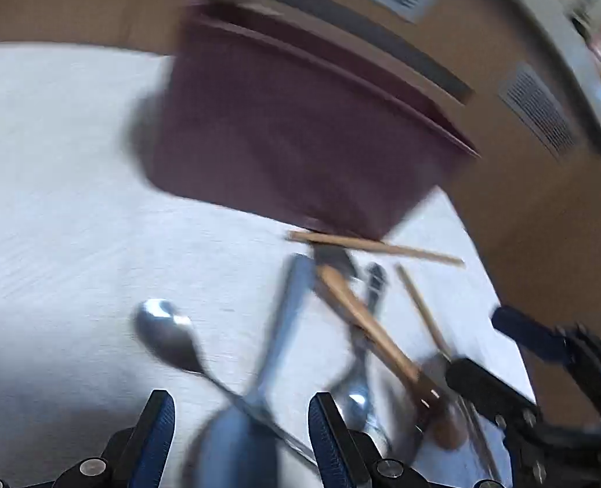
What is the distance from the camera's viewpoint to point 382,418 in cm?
17.0

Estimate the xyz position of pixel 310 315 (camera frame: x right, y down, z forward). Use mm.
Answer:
(5, 38, 189)

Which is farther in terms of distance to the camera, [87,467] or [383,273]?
[383,273]

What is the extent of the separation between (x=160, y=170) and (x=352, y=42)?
12.00 inches

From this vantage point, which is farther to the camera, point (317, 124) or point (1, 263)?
point (317, 124)

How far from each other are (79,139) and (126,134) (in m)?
0.033

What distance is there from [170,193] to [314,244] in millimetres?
93

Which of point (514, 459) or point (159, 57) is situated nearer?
point (514, 459)

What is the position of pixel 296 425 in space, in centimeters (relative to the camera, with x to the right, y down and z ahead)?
(0.0, 8.0, 14.4)

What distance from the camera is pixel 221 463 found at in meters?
0.114

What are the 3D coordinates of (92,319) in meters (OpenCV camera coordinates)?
(-0.086, 0.029, 0.127)

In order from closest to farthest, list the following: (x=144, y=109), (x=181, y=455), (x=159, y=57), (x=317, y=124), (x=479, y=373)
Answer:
1. (x=181, y=455)
2. (x=479, y=373)
3. (x=317, y=124)
4. (x=144, y=109)
5. (x=159, y=57)

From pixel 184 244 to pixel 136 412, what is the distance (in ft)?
0.293

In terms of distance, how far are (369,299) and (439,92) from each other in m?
0.365

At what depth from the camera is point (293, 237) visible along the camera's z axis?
0.716ft

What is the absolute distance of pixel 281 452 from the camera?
0.132 meters

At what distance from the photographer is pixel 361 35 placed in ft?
1.199

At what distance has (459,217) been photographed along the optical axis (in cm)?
68.4

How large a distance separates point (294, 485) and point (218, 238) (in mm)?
131

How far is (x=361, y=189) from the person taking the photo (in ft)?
0.702

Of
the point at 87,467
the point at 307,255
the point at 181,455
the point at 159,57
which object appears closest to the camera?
the point at 87,467

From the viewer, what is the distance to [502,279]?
2.577 ft

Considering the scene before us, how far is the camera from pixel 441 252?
0.317 m
